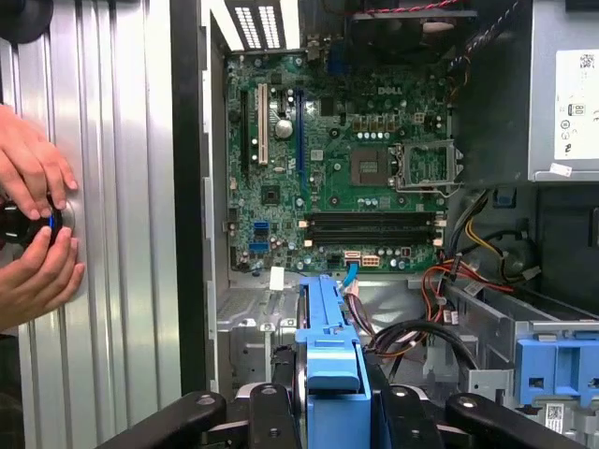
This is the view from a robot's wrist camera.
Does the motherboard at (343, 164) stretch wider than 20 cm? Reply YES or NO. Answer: YES
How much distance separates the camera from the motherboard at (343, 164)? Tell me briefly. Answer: Measured from the camera, the motherboard at (343, 164) is 41.6 cm away.
